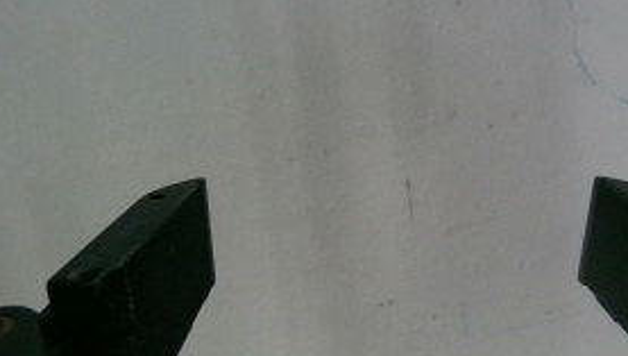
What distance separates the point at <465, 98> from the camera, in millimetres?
162mm
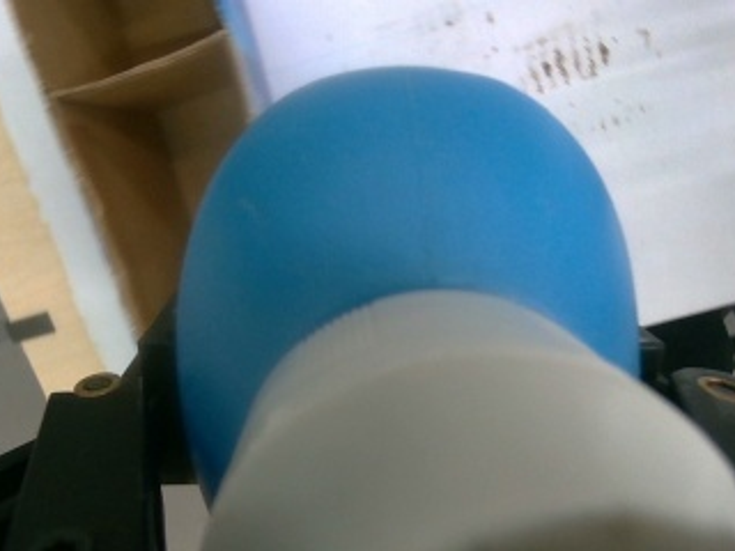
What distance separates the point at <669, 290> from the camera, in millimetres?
462mm
